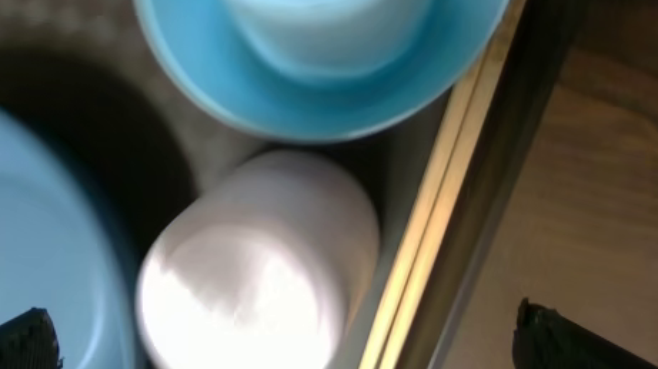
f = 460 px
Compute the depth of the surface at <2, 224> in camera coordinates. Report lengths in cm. Somewhere near 21 cm.
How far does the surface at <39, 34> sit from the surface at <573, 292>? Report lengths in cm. Somewhere around 26 cm.
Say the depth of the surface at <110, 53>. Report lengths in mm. The camera is 202 mm from the surface at <110, 53>.
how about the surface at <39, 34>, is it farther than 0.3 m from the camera no
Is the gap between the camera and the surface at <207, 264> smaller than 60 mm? no
